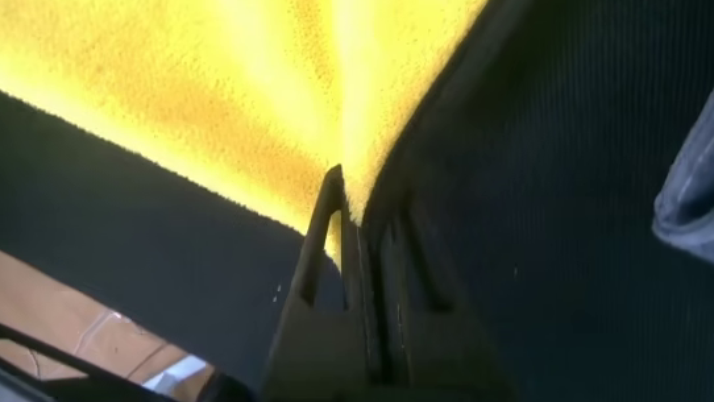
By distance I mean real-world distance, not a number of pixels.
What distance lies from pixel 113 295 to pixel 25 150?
95 millimetres

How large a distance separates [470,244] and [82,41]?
0.177 m

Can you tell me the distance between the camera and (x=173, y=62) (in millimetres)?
155

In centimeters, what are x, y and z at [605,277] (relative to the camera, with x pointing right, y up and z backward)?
(10.2, -3.2, -18.3)

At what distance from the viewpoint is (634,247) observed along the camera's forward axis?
0.579ft

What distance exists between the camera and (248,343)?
240 millimetres

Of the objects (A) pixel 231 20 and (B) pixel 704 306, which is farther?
(B) pixel 704 306

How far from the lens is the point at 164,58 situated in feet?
0.510

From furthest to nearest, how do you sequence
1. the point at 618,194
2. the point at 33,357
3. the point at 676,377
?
the point at 33,357, the point at 676,377, the point at 618,194

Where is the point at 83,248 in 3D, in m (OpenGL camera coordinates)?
(-0.158, -0.028, -0.237)

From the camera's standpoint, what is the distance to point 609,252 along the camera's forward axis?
17.9cm

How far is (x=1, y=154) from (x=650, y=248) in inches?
12.47

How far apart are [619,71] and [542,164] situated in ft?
0.131

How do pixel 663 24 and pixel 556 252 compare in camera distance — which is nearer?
pixel 663 24

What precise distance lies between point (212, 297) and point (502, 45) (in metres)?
0.187

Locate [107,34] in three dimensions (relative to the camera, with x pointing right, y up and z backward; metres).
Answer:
(-0.094, 0.063, -0.154)

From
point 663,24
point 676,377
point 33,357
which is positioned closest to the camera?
point 663,24

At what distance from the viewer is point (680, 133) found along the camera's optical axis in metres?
0.158

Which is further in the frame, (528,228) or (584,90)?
(528,228)

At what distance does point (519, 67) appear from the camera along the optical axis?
0.516 feet

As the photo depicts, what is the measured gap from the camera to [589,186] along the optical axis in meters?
0.170

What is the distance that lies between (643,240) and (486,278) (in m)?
0.061

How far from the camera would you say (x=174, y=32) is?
0.496 ft
